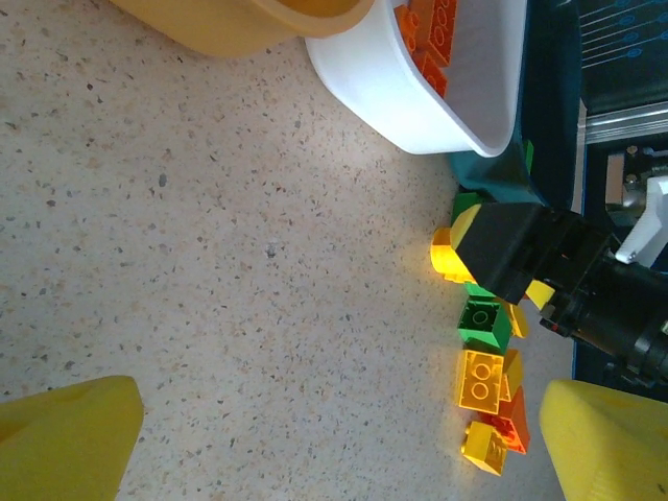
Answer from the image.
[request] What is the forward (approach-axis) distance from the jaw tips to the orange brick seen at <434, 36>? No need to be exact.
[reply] 26 cm
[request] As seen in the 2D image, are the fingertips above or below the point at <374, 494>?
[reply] above
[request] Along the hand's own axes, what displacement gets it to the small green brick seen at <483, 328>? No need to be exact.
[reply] right by 13 cm / down by 15 cm / forward by 22 cm
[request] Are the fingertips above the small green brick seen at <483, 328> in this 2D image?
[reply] no
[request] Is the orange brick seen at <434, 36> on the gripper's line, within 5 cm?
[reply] no
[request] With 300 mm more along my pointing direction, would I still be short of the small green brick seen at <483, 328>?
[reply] no
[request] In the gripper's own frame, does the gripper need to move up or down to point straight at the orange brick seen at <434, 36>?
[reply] up
